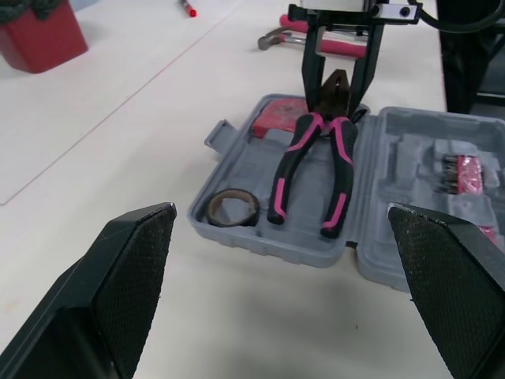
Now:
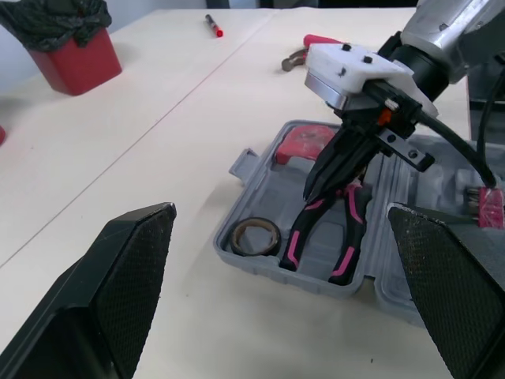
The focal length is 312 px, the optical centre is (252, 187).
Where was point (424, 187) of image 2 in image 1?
[403, 156]
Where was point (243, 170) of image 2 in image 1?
[219, 141]
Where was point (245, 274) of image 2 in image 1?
[222, 246]
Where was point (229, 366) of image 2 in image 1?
[207, 340]
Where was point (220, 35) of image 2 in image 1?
[193, 14]
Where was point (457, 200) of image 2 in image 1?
[435, 168]
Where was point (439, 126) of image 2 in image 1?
moved
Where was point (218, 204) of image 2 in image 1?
[193, 177]
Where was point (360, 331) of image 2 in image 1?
[343, 297]
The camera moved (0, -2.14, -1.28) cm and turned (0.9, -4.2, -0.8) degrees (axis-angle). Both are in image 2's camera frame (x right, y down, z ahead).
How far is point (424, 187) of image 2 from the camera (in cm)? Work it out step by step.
Match in image 1: (403, 156)
Lens distortion: small
With the camera's turn undone = (403, 156) rotated by (-0.9, 4.2, 0.8) degrees = (432, 162)
Disparity in y = 162 - 187 = -25 px
Pixels from centre = 162 - 187 = -25 px
Depth = (focal length × move down - pixels from centre × move ahead) / disparity = (312 × (-2.14) - (-25) × (-1.28)) / (-25) = (-667.68 - 32) / (-25) = -699.68 / (-25) = 28.0 cm
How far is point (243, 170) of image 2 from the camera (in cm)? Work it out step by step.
Match in image 1: (219, 141)
Lens distortion: small
With the camera's turn undone = (219, 141) rotated by (-0.9, 4.2, 0.8) degrees = (243, 146)
Disparity in y = 146 - 170 = -24 px
Pixels from centre = 146 - 187 = -41 px
Depth = (focal length × move down - pixels from centre × move ahead) / disparity = (312 × (-2.14) - (-41) × (-1.28)) / (-24) = (-667.68 - 52.48) / (-24) = -720.16 / (-24) = 30.0 cm
